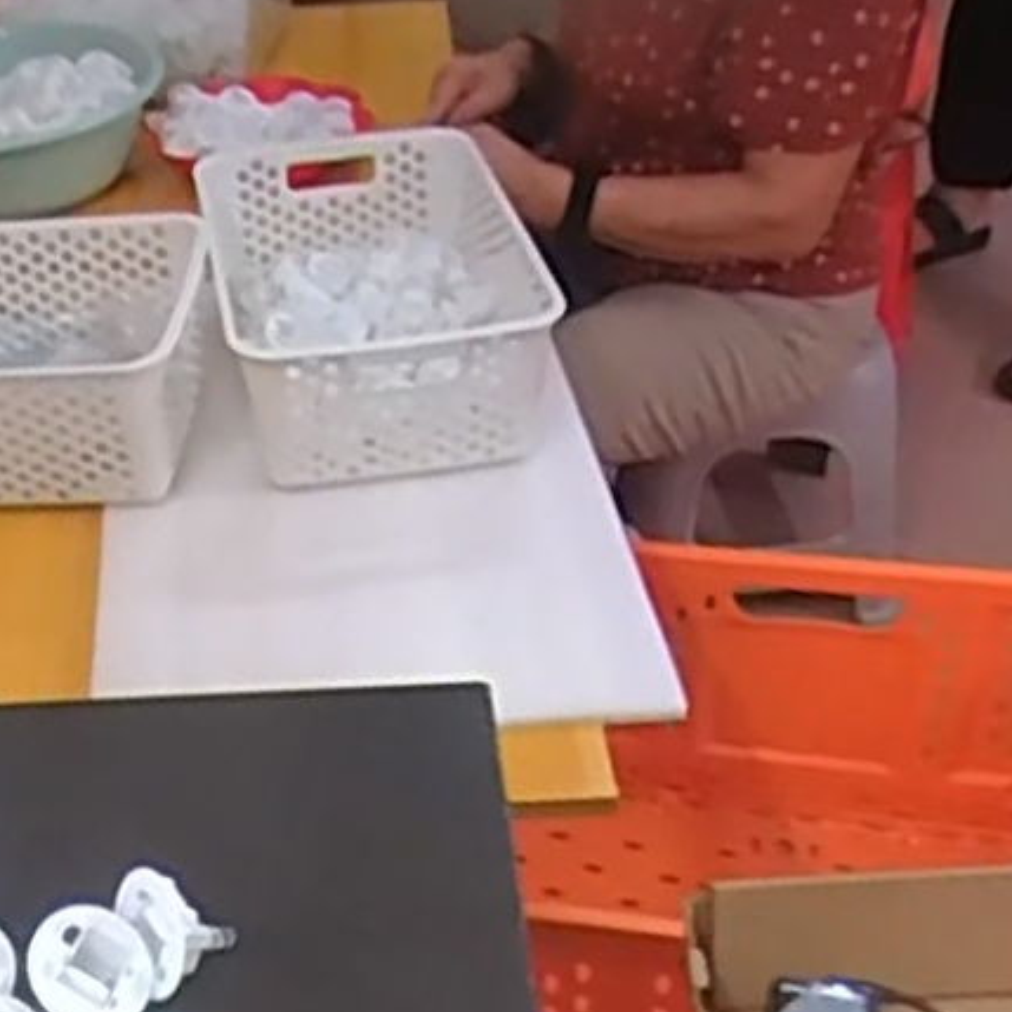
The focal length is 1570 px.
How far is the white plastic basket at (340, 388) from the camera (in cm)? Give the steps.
Edges: (216, 301), (563, 301)
Physical span ≈ 24.7 cm
Span in the image = 563 - 216 = 347 px
Depth = focal length × physical span / span in the image = 1570 × 24.7 / 347 = 111.8 cm
